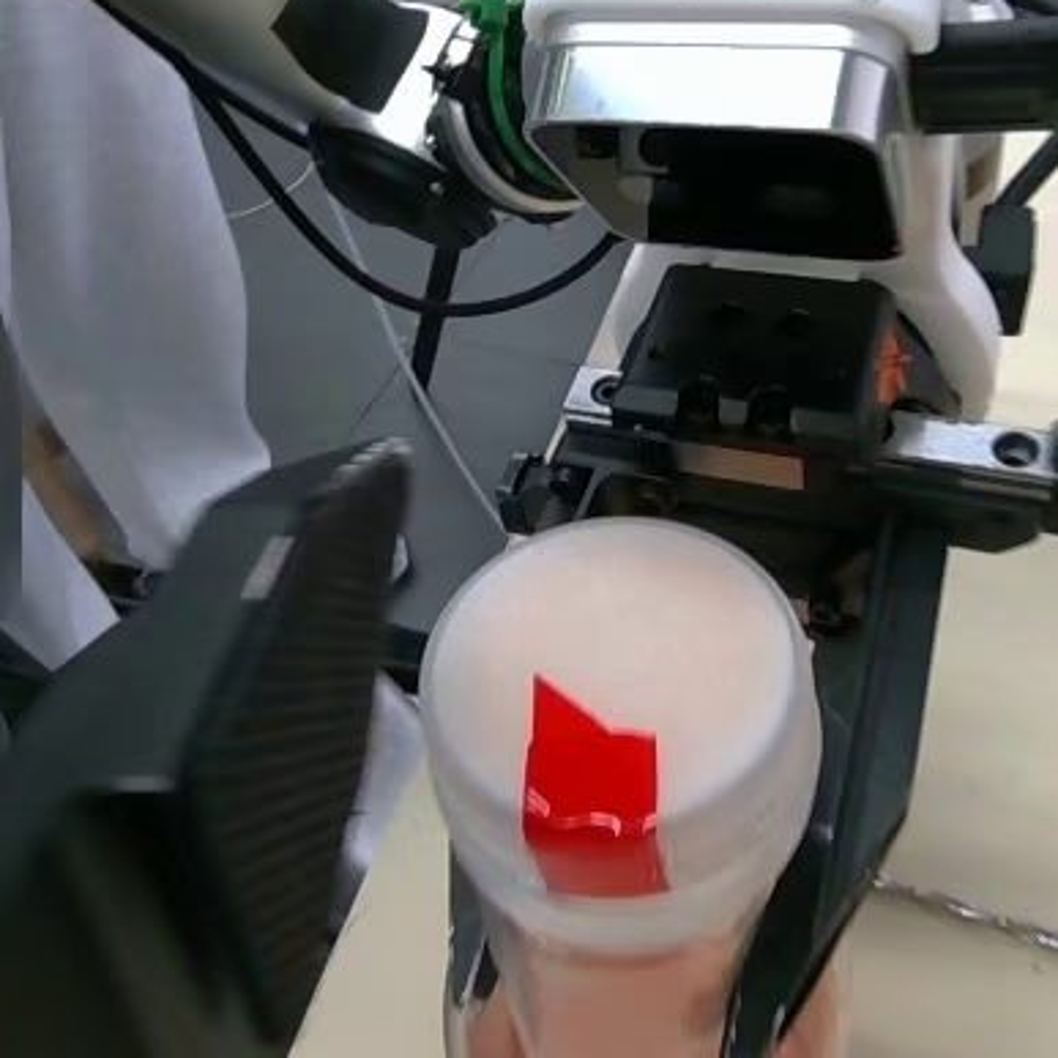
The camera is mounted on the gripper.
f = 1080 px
### Width across the white cap, please. [cm] Just the number.
3.6

### Depth estimate for the white cap, please. [cm] Just the number.
10.6

